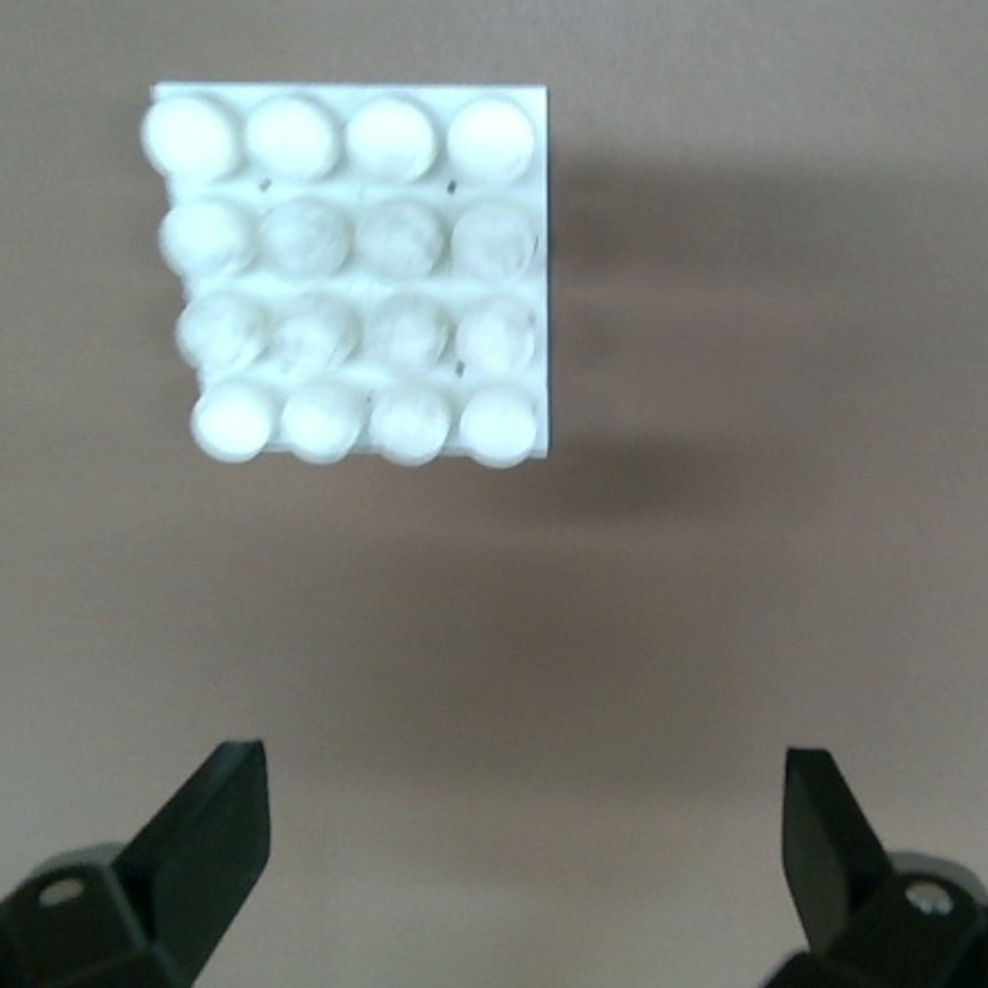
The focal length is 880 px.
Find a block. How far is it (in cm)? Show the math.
Pixel: (355, 228)
Edge pixels: (345, 85), (345, 455)
Apparent size = 455 - 85 = 370 px
Actual size ≈ 12.4 cm
Distance from the camera = focal length × actual size / apparent size = 880 × 12.4 / 370 = 29.5 cm
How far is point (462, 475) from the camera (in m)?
0.34
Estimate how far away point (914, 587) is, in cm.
35.3
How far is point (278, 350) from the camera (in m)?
0.31
